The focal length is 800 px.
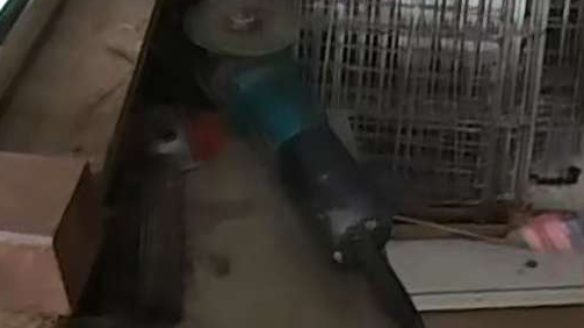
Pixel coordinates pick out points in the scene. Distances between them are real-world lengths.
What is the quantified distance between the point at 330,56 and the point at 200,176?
0.86 meters

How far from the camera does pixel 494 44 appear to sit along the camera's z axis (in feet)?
5.09

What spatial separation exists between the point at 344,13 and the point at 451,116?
0.29m

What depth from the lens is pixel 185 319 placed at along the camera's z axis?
1.870ft

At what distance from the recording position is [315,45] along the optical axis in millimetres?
1494

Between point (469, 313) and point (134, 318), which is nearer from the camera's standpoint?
point (134, 318)

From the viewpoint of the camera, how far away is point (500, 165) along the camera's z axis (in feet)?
5.20

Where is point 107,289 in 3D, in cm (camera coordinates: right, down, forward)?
(-12.9, 8.7, 55.1)

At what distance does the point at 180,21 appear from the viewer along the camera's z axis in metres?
0.69

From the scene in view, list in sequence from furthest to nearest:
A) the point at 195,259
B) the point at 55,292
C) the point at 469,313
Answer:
the point at 469,313, the point at 195,259, the point at 55,292

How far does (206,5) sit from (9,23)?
0.19m

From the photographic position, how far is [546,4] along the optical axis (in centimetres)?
158.8

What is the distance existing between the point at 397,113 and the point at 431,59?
0.412 ft

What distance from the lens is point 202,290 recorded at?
1.944ft

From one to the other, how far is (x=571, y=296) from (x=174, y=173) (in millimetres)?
980

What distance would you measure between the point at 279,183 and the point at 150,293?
0.510ft

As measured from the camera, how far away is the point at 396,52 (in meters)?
1.55

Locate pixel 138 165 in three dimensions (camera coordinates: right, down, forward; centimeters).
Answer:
(-13.5, 0.2, 69.3)

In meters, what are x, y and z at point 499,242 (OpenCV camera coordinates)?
(0.379, 0.143, 1.485)

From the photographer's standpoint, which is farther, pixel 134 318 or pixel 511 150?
pixel 511 150

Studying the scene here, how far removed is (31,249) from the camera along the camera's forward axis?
0.40 meters

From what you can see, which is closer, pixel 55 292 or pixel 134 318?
pixel 55 292

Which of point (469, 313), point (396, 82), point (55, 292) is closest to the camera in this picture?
point (55, 292)
